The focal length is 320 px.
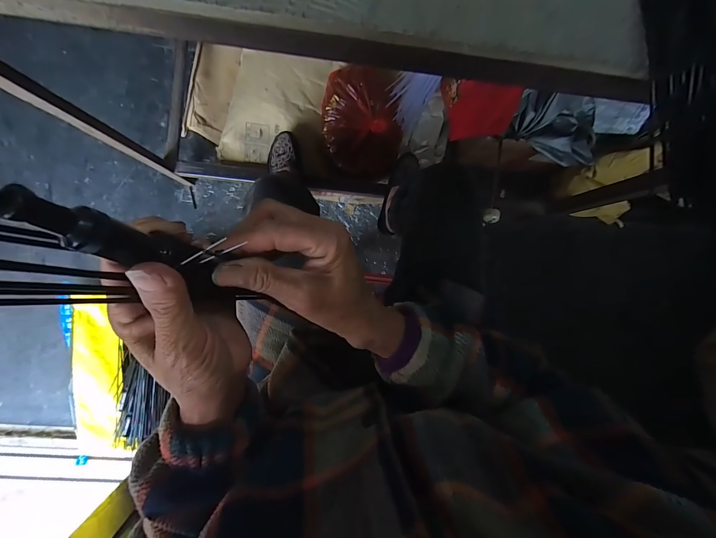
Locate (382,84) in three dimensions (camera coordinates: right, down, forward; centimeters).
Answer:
(6.8, -50.9, 87.5)

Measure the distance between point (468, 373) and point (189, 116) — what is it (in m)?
1.126

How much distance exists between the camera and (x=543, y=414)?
23.8cm

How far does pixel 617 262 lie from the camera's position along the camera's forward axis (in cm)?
113.7

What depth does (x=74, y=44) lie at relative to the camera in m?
1.019

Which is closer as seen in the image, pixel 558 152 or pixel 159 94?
pixel 558 152

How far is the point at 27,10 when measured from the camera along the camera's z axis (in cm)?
27.5

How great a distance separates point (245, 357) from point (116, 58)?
1300mm

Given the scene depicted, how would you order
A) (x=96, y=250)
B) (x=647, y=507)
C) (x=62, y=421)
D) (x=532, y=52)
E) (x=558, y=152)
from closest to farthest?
1. (x=96, y=250)
2. (x=647, y=507)
3. (x=532, y=52)
4. (x=558, y=152)
5. (x=62, y=421)

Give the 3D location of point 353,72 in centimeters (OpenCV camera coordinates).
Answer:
(-1.2, -54.2, 87.5)

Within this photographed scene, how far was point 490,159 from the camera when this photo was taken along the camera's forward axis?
0.898m

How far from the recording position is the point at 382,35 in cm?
25.7

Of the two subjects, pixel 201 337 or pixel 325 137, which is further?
pixel 325 137

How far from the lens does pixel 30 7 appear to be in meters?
0.274

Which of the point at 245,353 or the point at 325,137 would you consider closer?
the point at 245,353

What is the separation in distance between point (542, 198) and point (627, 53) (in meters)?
0.845

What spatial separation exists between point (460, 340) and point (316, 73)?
0.938 metres

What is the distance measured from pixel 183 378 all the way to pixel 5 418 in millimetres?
1370

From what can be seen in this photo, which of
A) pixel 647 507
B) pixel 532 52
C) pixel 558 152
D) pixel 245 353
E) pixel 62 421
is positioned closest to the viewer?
pixel 647 507

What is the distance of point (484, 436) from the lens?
0.231m

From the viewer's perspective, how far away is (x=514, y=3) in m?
0.264

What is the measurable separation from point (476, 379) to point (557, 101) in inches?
34.13

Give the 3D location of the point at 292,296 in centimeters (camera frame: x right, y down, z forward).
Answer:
(-3.9, 1.7, 19.0)
